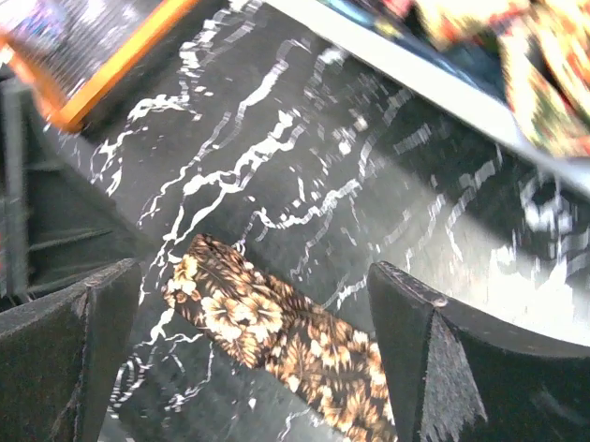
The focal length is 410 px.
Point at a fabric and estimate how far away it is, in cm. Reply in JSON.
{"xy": [276, 331], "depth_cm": 26.2}
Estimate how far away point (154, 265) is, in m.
0.345
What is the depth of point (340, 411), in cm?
25.5
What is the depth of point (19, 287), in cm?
19.3
